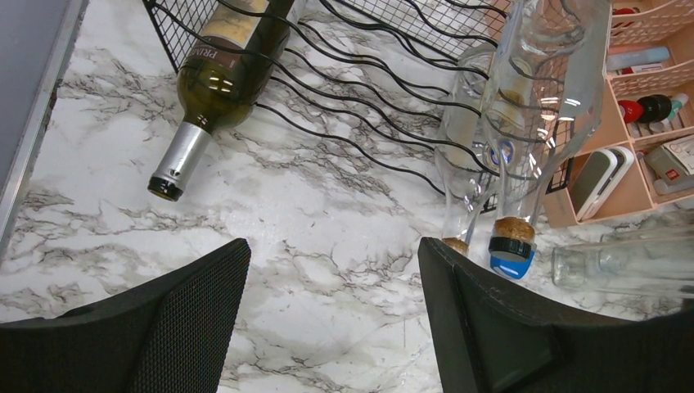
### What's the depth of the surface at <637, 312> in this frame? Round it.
0.48 m or so.

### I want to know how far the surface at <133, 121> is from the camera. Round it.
About 0.36 m.

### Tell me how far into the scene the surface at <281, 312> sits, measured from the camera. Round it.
The camera is 0.36 m from the surface at <281, 312>.

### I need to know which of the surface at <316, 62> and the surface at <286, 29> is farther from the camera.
It would be the surface at <316, 62>.

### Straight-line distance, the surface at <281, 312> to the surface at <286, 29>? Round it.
About 0.29 m.

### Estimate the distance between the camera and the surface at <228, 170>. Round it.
I'd say 0.38 m.

